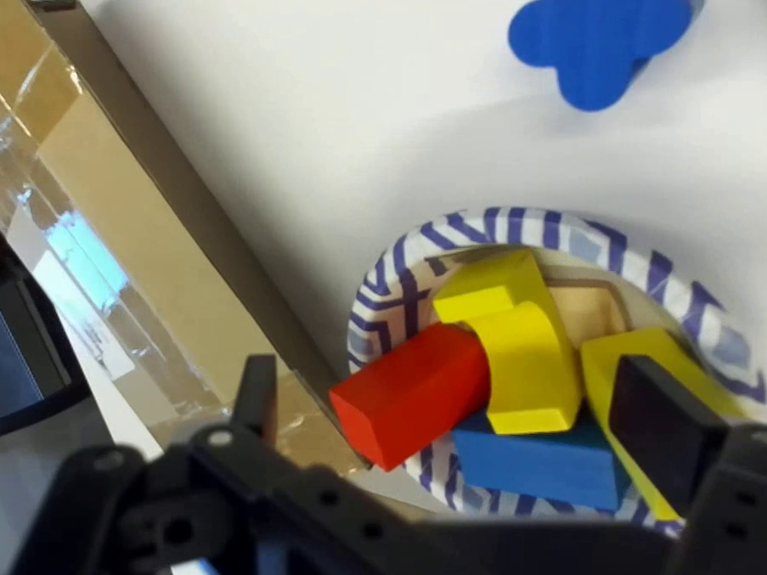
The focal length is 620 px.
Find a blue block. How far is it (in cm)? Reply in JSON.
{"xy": [542, 466], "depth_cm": 22.6}
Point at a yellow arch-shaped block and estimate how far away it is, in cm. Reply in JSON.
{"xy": [532, 373], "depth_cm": 22.8}
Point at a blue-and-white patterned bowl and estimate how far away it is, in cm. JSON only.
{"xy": [516, 224], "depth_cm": 19.6}
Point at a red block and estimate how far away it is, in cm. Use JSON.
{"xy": [414, 393], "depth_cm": 23.1}
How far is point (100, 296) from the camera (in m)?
0.312
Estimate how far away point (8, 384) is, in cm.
261.4
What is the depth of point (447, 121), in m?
0.235
